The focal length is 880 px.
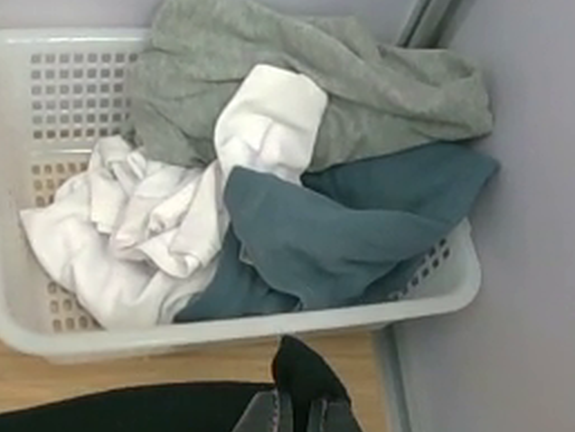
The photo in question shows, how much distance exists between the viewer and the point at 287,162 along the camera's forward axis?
67.3 cm

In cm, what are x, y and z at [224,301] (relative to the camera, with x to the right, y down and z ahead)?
(-4.4, 6.0, 61.5)

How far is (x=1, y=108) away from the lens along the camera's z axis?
66.4 cm

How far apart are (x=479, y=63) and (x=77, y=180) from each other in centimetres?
32.8

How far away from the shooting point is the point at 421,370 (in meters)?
0.727

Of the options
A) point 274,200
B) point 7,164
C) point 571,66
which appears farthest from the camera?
point 7,164

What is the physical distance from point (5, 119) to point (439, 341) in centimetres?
37.8

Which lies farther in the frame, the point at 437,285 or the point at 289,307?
the point at 437,285

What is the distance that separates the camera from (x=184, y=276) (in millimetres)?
618

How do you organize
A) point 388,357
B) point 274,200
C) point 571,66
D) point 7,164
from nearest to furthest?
point 571,66 → point 274,200 → point 7,164 → point 388,357

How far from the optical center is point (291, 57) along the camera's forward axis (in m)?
0.677

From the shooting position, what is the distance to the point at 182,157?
683mm

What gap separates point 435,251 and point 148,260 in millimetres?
221

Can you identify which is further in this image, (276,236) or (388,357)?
(388,357)

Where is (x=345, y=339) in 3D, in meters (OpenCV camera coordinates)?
(0.048, 0.102, 0.716)

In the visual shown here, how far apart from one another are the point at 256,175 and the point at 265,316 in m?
0.099

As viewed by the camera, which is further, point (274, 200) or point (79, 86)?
point (79, 86)

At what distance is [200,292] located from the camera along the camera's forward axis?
24.69 inches

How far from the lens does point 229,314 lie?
2.010 feet

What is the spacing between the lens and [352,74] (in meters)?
0.657

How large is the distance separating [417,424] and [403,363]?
53 millimetres

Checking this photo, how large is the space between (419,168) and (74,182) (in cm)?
27.1

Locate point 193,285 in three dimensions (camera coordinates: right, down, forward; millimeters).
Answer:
(-67, 50, 626)
